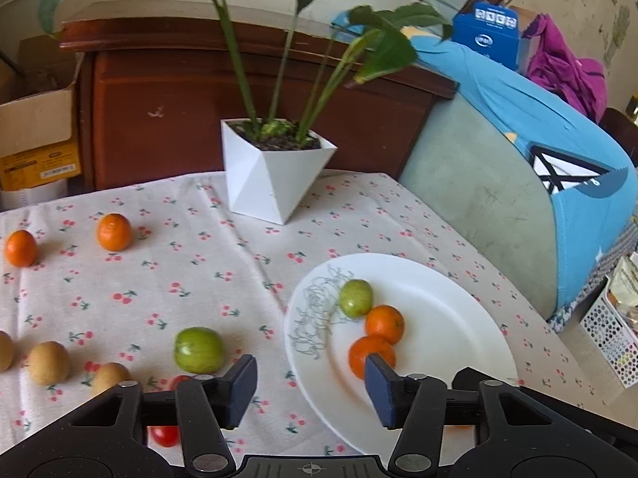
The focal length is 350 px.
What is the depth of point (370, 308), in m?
0.266
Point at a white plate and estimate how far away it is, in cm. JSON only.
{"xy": [451, 310], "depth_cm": 30.9}
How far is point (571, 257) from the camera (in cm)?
34.3
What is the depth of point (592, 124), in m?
0.293
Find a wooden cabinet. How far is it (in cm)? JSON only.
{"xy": [228, 97], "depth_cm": 31.1}
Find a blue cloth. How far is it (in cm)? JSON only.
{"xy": [520, 143], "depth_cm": 36.9}
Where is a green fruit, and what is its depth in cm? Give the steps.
Pixel: (355, 297)
Edges: (356, 278), (356, 318)
Apparent size = 318 - 278 = 40 px
Physical size: about 3.1 cm
Depth = focal length * physical size / apparent size = 350 * 3.1 / 40 = 27.1 cm
